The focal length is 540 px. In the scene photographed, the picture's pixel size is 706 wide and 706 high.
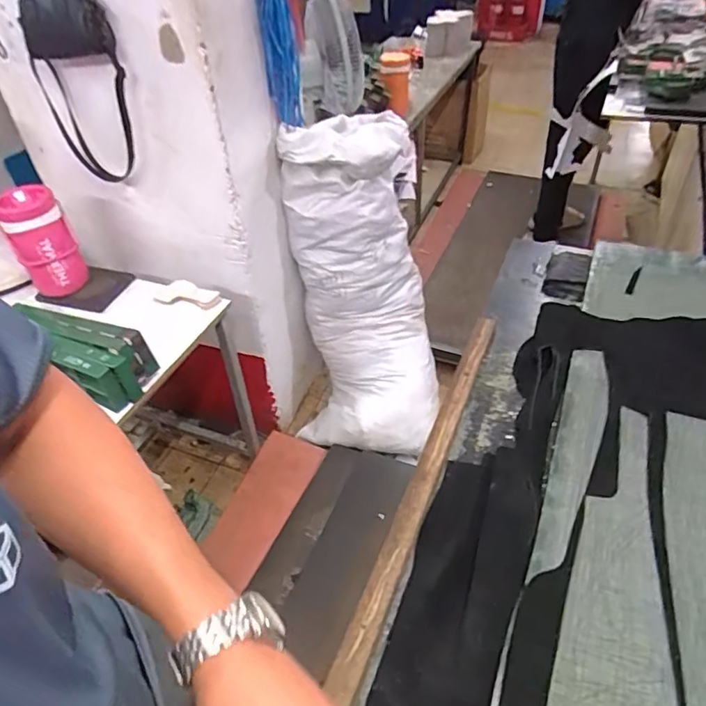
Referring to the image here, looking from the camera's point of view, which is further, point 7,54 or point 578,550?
point 7,54

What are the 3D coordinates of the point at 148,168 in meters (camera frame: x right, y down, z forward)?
(-0.523, -0.471, 1.390)

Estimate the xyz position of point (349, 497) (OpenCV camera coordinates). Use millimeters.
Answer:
(-10, 445, 1672)

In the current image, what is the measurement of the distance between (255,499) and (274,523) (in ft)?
0.347

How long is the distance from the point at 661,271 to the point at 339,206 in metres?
0.919

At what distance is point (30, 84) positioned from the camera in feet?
4.383

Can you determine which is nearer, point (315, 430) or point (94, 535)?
point (94, 535)

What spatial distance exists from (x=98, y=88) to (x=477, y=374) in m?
1.133

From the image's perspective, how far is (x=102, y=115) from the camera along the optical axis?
1.318 metres

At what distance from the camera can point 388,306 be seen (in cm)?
173.9

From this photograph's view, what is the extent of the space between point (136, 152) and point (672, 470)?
52.15 inches

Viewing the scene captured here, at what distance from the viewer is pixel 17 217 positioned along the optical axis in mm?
1319

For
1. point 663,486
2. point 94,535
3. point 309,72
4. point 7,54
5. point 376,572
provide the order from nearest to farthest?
point 94,535 < point 376,572 < point 663,486 < point 7,54 < point 309,72

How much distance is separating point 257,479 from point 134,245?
81.9cm

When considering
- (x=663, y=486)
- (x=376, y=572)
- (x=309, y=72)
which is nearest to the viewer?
(x=376, y=572)

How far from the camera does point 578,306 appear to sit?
85.0 cm

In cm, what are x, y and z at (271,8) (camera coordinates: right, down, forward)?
(-19.4, -81.6, 128.5)

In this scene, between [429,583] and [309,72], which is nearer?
[429,583]

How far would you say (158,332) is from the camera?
1.430 meters

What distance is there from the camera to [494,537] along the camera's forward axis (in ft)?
1.841

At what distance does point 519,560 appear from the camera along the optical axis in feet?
1.777

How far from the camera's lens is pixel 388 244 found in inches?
66.67

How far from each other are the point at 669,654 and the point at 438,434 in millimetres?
304
